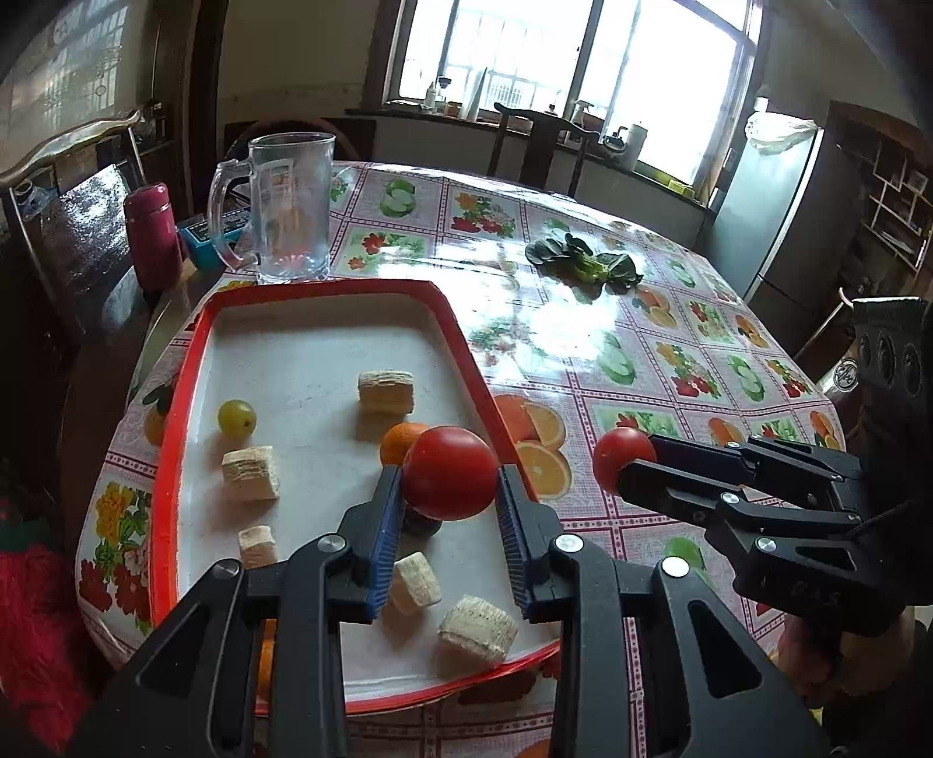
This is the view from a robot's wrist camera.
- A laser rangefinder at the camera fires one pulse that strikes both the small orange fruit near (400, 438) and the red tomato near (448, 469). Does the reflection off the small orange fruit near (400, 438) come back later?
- Yes
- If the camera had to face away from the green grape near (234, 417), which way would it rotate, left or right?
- Right
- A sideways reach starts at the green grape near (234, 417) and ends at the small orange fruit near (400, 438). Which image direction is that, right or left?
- Right
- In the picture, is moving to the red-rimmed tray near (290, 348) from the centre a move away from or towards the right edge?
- Away from
